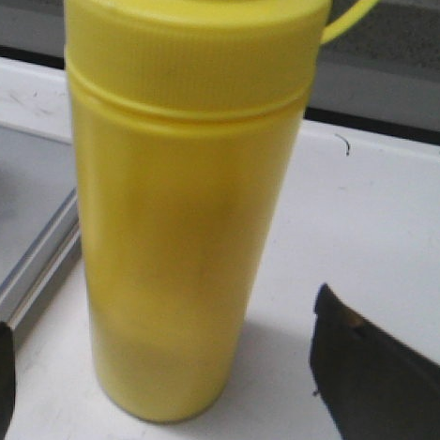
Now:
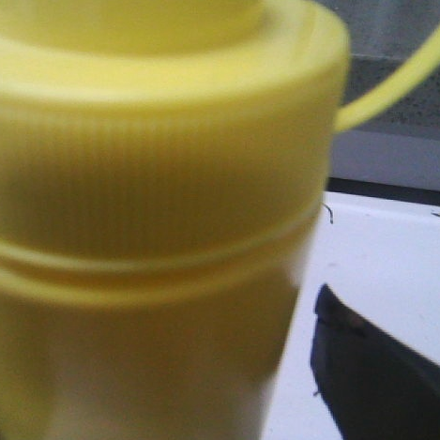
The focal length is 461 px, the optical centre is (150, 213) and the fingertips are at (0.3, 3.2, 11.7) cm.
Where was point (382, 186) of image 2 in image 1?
[403, 127]
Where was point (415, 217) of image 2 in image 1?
[423, 155]
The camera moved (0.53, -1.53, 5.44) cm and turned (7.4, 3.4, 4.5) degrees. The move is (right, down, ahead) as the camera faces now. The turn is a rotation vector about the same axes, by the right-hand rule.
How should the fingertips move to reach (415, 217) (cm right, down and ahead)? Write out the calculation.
In image 1: (423, 155)
Lens distortion: small
Corrected for the turn = (423, 155) rotated by (-7.4, -3.4, -4.5) degrees = (382, 196)
Disparity in x = 382 − 415 = -33 px
Pixels from centre = 382 − 150 = 232 px
Depth = (focal length × move right − pixels from centre × move ahead) ÷ disparity = (461 × 0.53 − 232 × 5.44) ÷ (-33) = (244.33 − 1262.08) ÷ (-33) = -1017.75 ÷ (-33) = 30.8 cm
Right of the camera ≈ 17.5 cm
Down from the camera ≈ 0.3 cm
Offset = (right, down, depth) − fingertips = (17.5, 0.3, 30.8) − (0.3, 3.2, 11.7) = (17.2, -2.9, 19.1) cm
Would closing now pinch that exact spot? no
